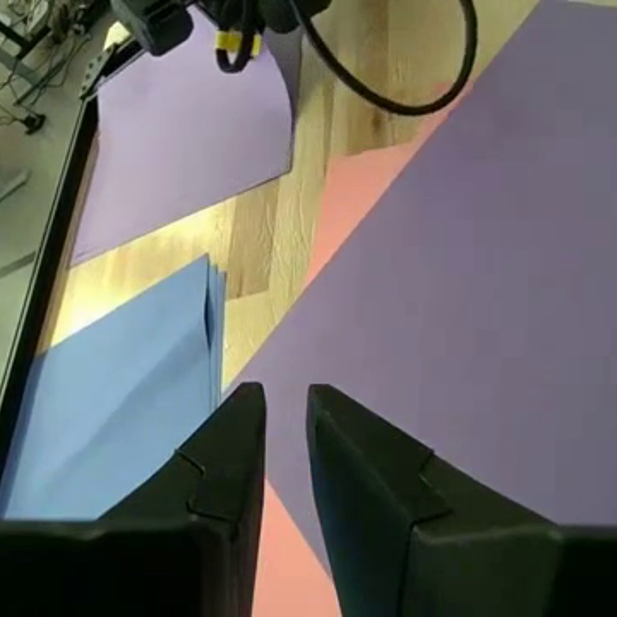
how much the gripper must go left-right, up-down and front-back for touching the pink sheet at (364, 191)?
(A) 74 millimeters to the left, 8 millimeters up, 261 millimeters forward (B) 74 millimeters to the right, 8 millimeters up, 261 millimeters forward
B
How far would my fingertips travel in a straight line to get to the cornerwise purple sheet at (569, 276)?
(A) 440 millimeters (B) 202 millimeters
B
